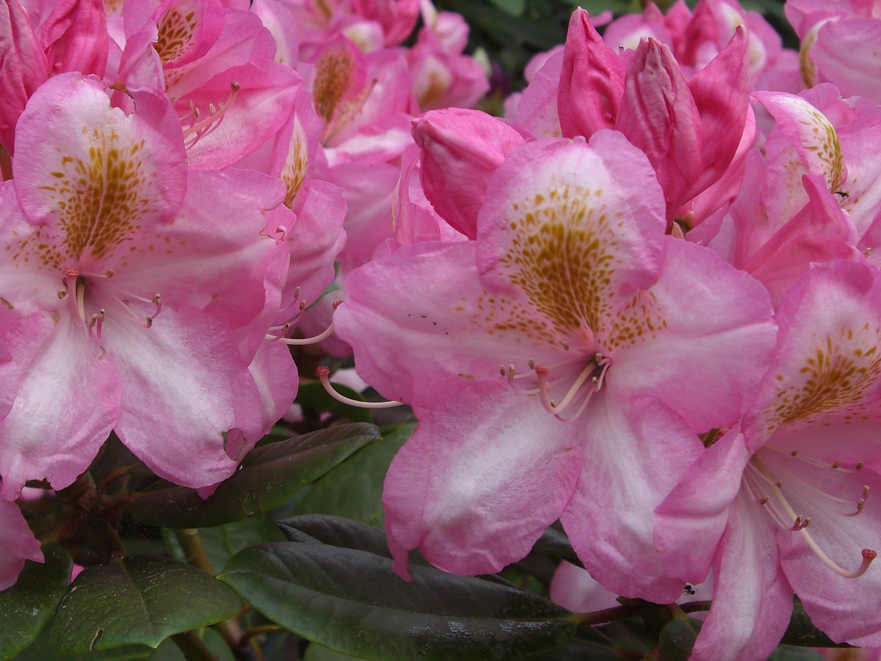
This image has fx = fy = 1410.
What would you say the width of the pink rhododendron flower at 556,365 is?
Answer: Somewhere near 7.3 centimetres.
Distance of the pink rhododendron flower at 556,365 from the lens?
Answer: Maybe 24.1 centimetres.
